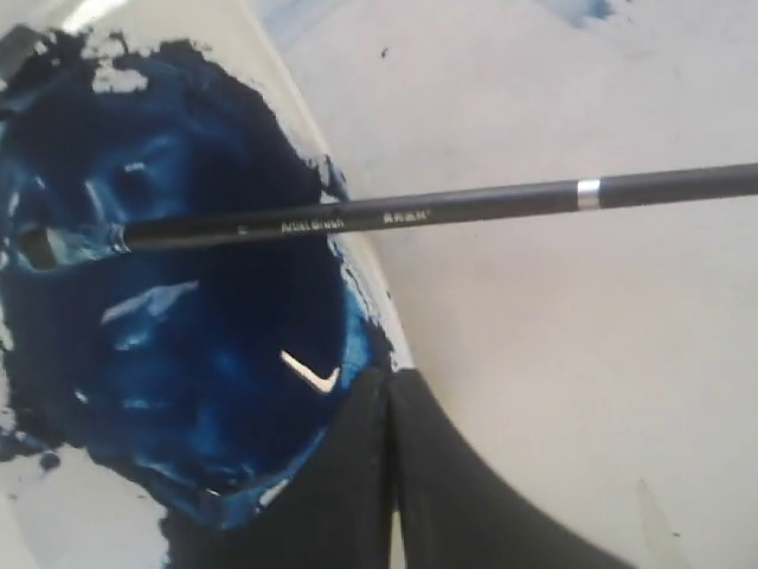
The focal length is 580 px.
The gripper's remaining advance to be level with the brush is 91 millimeters.
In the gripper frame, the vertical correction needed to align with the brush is 19 millimeters up.
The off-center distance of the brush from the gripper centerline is 12 millimeters to the right.
